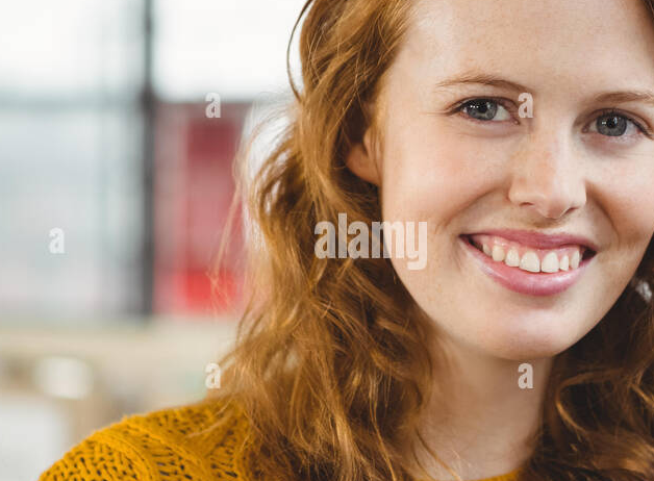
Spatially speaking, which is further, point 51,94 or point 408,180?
point 51,94

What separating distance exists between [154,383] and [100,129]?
1083mm

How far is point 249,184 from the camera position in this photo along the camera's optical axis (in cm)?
120

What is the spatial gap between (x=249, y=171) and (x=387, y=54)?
11.4 inches

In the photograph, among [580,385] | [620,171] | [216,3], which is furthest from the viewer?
[216,3]

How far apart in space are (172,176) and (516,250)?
316 cm

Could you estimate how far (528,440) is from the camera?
1.10 metres

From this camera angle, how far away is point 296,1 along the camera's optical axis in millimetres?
3735

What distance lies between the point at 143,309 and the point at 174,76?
957 millimetres

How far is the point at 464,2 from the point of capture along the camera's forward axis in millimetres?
955

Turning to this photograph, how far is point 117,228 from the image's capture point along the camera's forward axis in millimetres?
4015

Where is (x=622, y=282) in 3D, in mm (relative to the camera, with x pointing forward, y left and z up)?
(990, -311, -44)

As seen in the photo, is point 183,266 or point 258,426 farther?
point 183,266

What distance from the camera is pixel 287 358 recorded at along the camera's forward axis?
1.09 m

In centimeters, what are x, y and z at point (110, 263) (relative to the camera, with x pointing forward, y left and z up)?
(401, 90, -10)

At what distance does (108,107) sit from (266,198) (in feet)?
9.67

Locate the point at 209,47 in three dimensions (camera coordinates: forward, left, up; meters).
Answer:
(3.81, 0.46, 0.75)

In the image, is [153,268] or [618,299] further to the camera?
[153,268]

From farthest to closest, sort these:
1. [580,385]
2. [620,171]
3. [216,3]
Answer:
[216,3], [580,385], [620,171]

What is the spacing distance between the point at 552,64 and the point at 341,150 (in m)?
0.27

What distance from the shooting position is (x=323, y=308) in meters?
1.07

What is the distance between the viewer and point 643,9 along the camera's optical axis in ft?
3.17

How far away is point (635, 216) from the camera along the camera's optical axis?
3.13 ft
